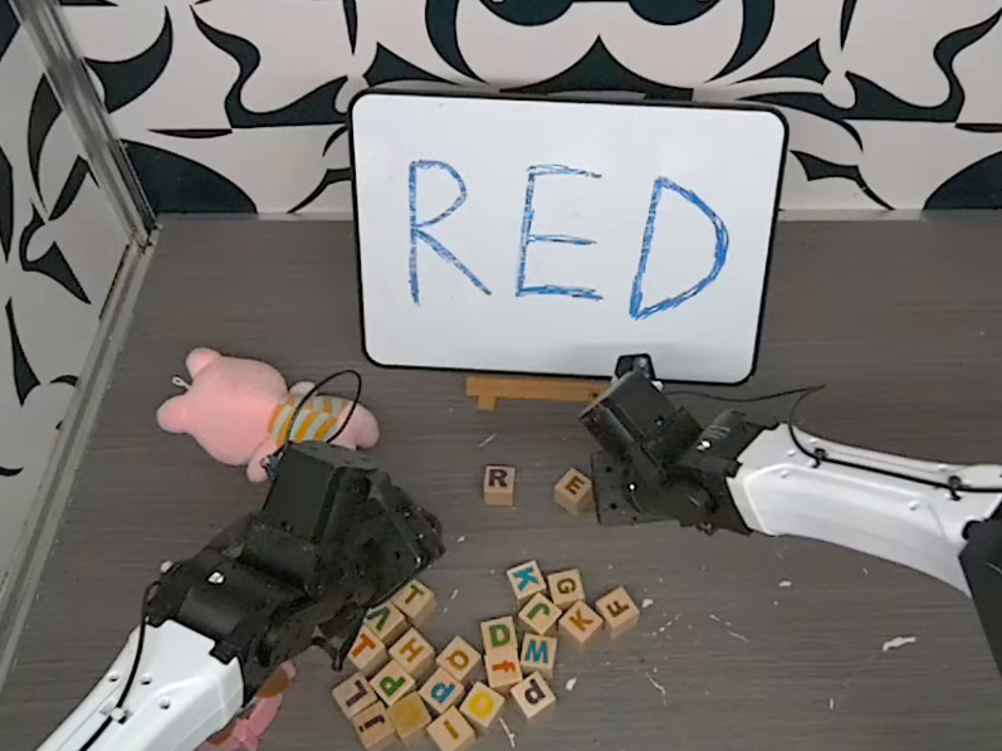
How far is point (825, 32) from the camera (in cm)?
107.9
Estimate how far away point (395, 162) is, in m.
0.929
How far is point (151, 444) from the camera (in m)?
0.967
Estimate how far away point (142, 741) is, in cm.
49.1
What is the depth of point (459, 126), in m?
0.910
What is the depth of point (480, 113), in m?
0.902
